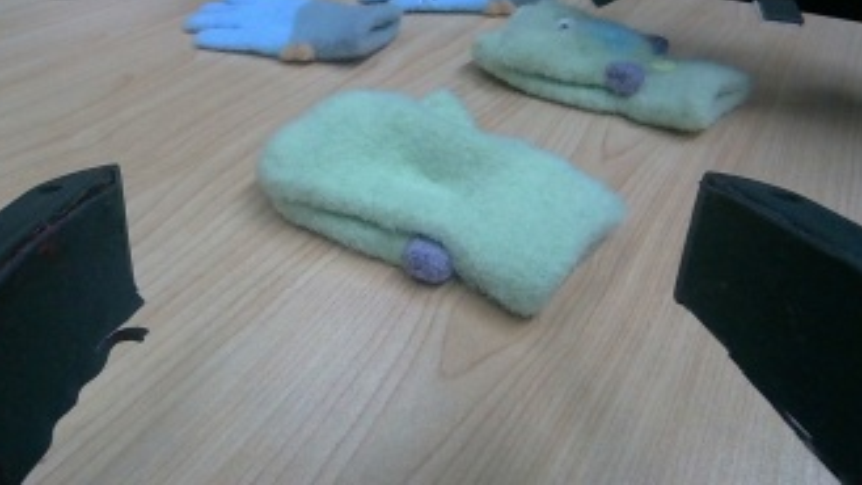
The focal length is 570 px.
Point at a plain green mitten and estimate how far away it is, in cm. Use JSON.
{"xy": [436, 197], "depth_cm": 18.0}
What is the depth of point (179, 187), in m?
0.218
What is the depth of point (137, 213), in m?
0.206
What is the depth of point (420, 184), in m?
0.186
